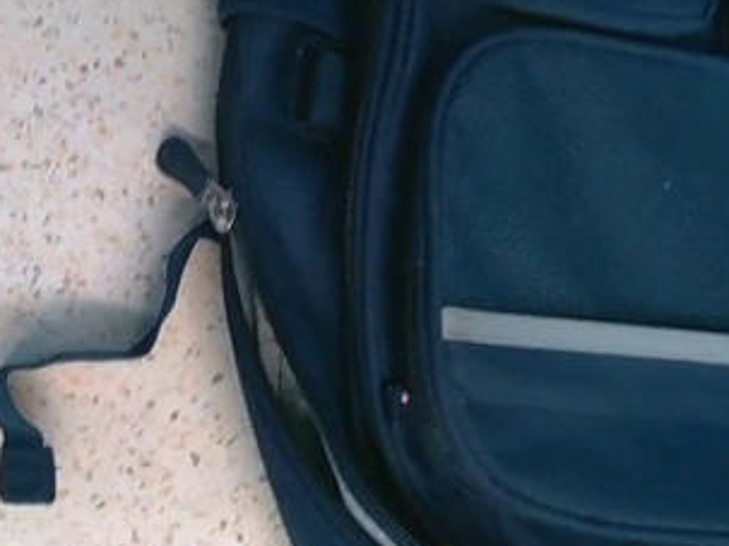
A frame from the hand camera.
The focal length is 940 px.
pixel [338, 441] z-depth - 0.277 m
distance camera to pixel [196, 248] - 0.318 m
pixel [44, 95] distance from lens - 0.303 m
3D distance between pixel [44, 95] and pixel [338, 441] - 0.149 m
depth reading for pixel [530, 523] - 0.295 m
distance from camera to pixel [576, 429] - 0.292 m
